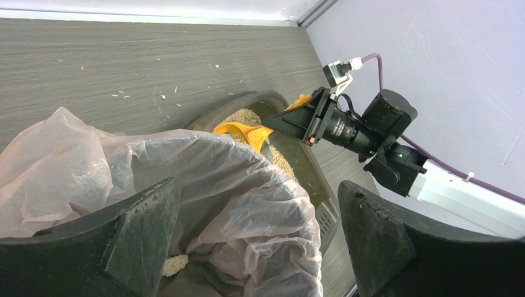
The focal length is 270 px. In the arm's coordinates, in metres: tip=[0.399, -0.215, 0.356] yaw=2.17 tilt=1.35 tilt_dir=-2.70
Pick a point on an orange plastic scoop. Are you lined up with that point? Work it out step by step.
Orange plastic scoop: at (248, 134)
Spot straight below the gripper: (133, 237)
Error right in the picture: about 0.135 m
Error up in the picture: about 0.171 m
Picture right, in the arm's axes = (cos(yaw), sin(yaw)) = (cos(2.17), sin(2.17)) = (-0.564, 0.826)
Picture up, in the arm's axes = (-sin(yaw), cos(yaw)) = (-0.826, -0.564)
Move = error right * picture right + error up * picture up = 0.135 * (-0.564, 0.826) + 0.171 * (-0.826, -0.564) = (-0.217, 0.015) m
Target = tip + move = (0.399, -0.215) + (-0.217, 0.015) = (0.182, -0.200) m
Distance to move = sqrt((-0.217)^2 + 0.015^2) = 0.218 m
Lined up (within 0.02 m)? 0.218 >= 0.02, so no
